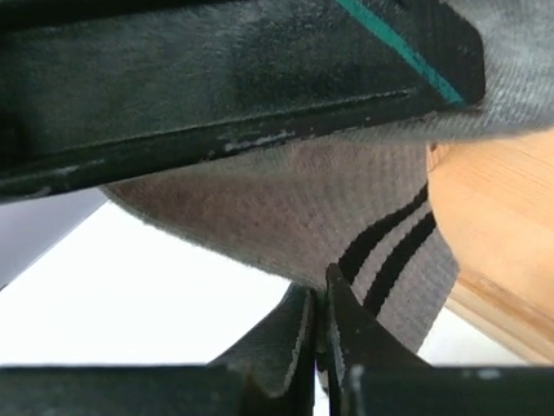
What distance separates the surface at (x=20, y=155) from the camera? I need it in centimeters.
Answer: 7.4 centimeters
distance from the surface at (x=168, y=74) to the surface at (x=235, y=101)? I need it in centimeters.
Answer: 1.0 centimeters
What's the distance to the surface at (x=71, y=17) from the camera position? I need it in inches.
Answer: 2.8 inches
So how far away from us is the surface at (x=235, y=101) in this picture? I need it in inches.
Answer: 3.0 inches
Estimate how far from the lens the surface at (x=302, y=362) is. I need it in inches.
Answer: 3.2 inches
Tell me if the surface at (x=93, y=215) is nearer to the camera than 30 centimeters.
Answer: no
